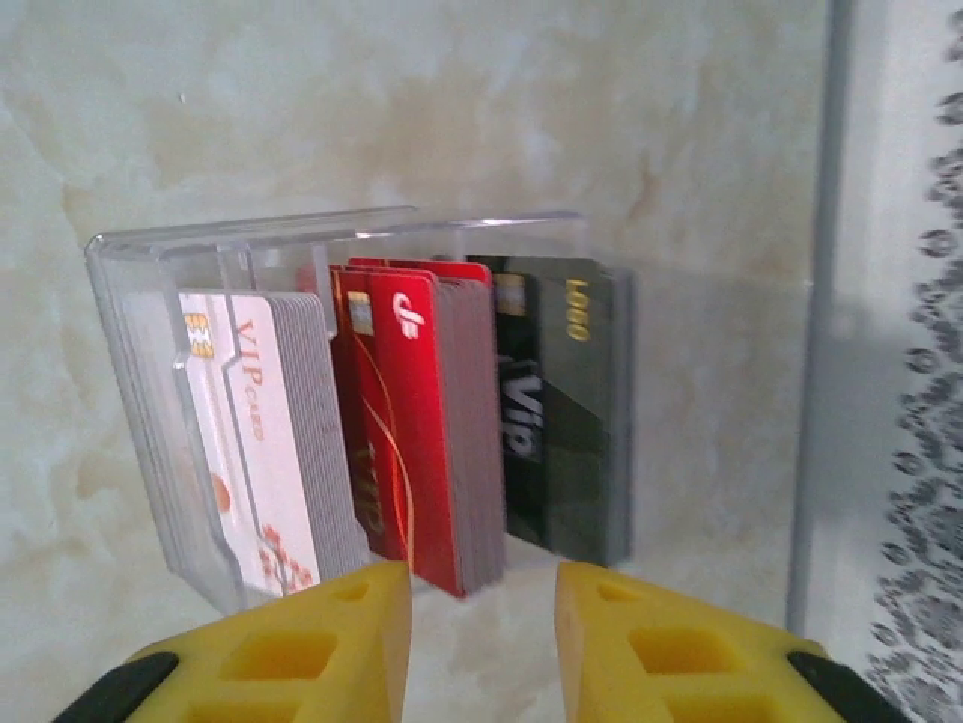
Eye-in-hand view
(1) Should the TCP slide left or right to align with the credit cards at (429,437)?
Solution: Left, no doubt.
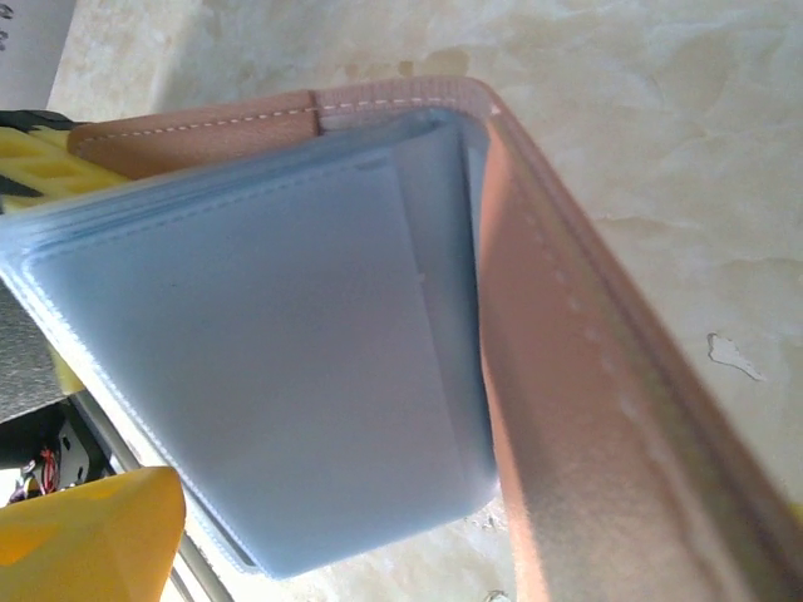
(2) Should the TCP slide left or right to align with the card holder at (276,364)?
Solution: Left, no doubt.
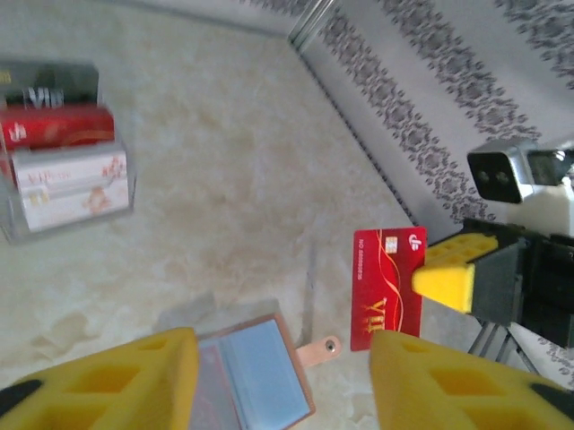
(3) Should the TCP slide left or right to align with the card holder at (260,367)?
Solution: Left, no doubt.
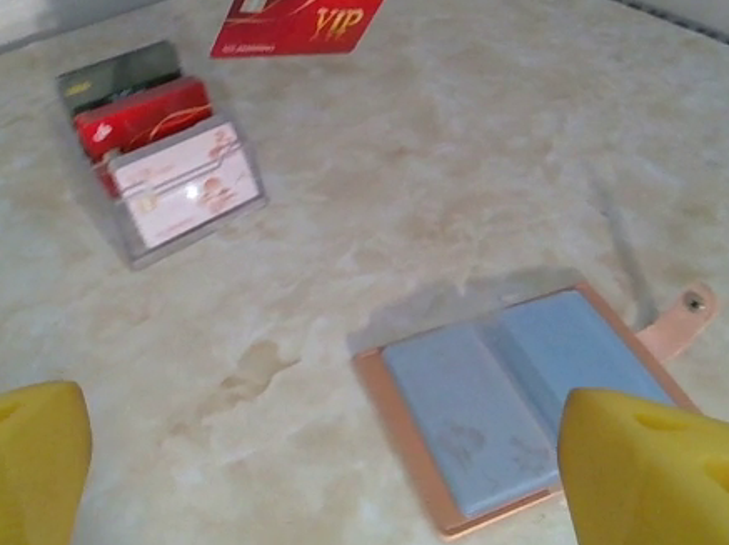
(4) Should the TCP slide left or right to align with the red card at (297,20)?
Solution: Left, no doubt.
